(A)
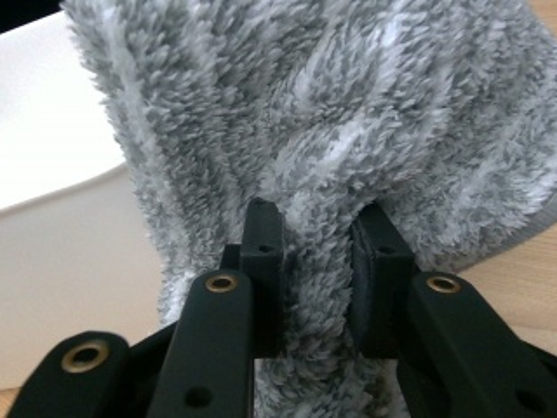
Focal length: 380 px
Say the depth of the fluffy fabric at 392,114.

3.0 inches

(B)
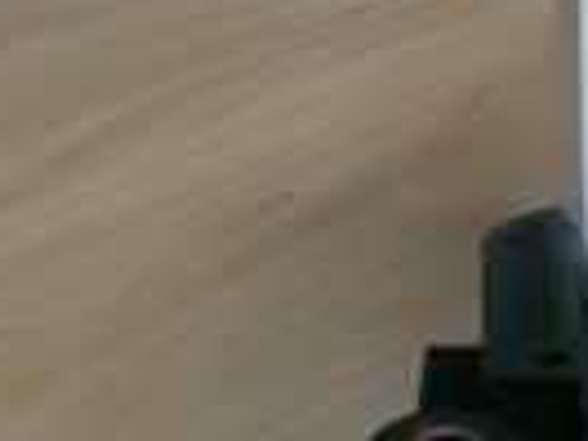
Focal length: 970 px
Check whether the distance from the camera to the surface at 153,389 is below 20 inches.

yes

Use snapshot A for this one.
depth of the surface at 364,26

2.8 inches

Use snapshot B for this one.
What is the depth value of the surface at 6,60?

14.9 inches

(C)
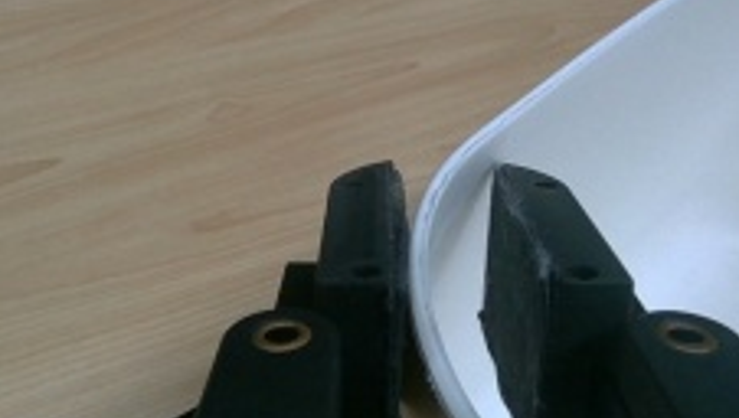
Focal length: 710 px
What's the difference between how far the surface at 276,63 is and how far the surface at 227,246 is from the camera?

3.1 inches

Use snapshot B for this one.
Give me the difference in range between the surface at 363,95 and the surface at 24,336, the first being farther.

3.6 inches

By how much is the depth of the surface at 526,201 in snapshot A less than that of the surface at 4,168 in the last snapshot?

7.3 inches

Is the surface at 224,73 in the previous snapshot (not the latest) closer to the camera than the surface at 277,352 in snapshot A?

no

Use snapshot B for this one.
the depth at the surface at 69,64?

14.9 inches

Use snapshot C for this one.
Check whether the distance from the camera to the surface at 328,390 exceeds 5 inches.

no

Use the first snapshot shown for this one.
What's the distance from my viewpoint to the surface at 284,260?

3.1 inches

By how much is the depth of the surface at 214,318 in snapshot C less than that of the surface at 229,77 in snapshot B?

5.2 inches

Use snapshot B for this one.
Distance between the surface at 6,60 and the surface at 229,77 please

3.1 inches

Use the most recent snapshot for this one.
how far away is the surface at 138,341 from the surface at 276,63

6.4 inches

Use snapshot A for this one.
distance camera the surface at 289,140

3.3 inches

